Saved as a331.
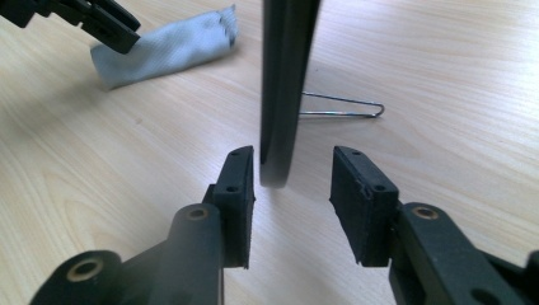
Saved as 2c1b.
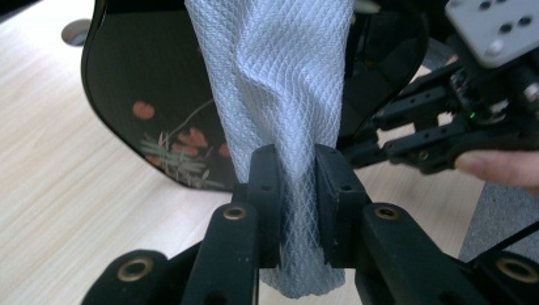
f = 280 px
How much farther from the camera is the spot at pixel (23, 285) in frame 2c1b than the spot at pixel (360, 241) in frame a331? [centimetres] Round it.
17 cm
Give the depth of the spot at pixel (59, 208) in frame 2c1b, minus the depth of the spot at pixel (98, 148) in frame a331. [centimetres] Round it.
5 cm
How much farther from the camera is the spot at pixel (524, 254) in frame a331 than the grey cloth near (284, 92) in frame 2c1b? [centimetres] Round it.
5 cm
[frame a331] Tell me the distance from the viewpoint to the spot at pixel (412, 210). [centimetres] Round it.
7 cm
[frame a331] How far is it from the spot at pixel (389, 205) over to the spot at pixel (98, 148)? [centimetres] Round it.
23 cm
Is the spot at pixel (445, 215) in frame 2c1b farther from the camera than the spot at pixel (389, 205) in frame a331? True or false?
true
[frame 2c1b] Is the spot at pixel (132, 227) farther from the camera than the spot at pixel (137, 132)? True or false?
true
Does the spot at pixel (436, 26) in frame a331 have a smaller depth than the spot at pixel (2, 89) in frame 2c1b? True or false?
true
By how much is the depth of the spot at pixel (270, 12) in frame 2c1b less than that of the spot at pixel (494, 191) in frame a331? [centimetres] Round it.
7 cm
